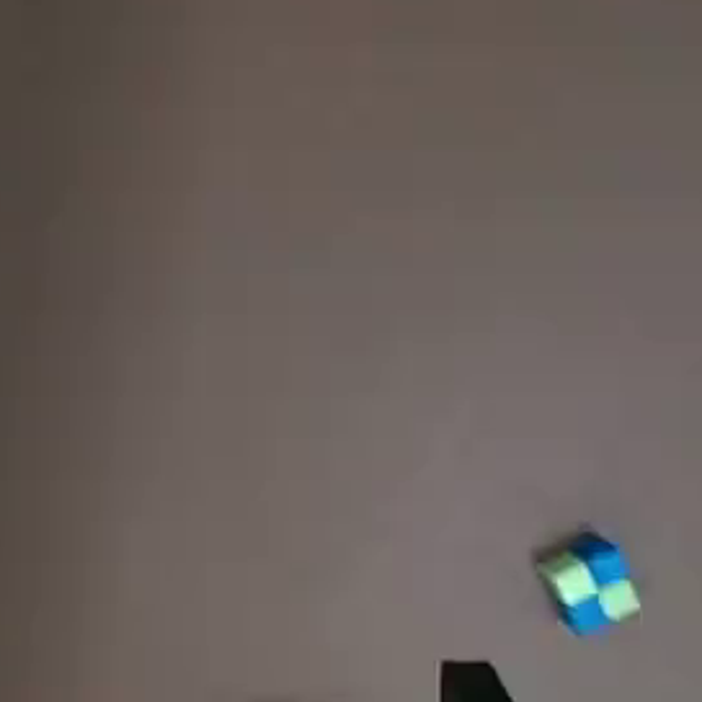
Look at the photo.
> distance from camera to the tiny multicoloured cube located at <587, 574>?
57.3 cm
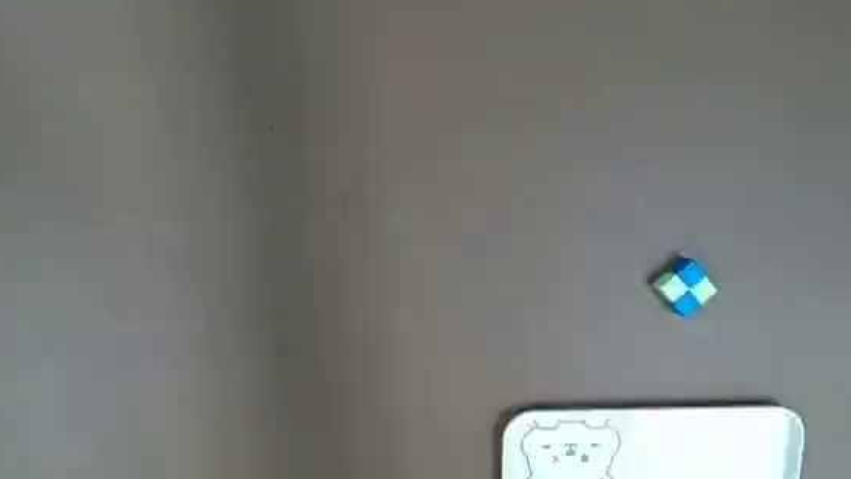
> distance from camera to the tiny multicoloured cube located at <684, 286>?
56.3 cm
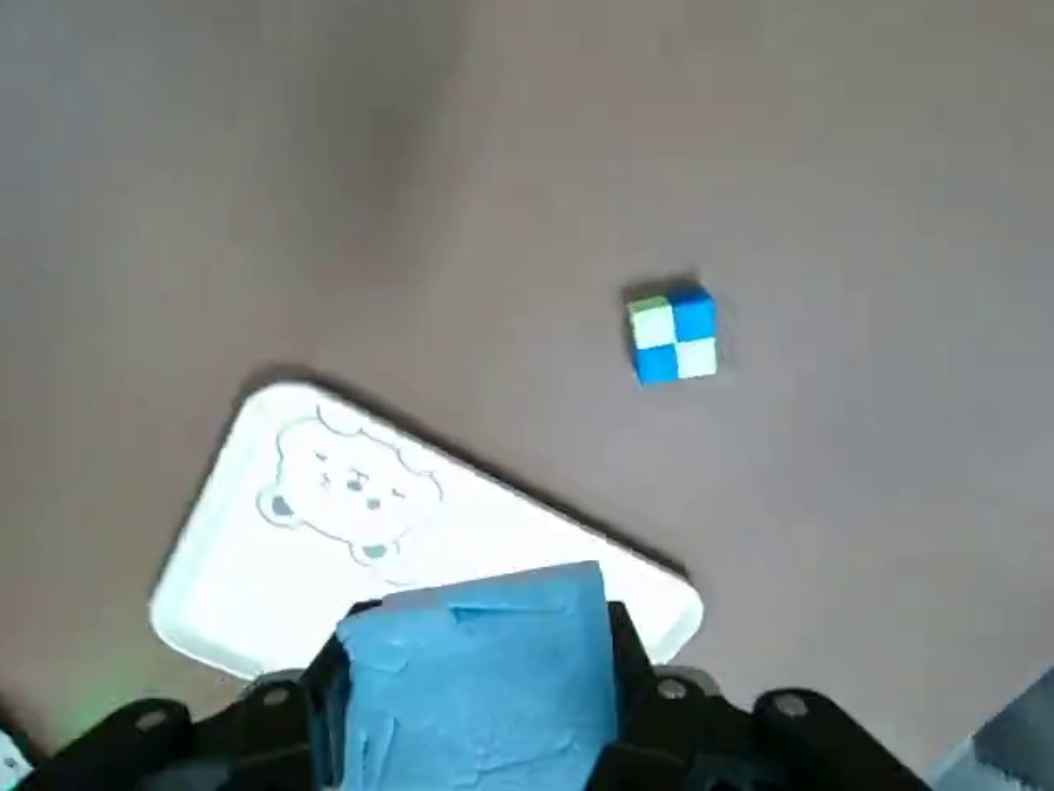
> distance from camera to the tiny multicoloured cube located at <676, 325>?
31.7 cm
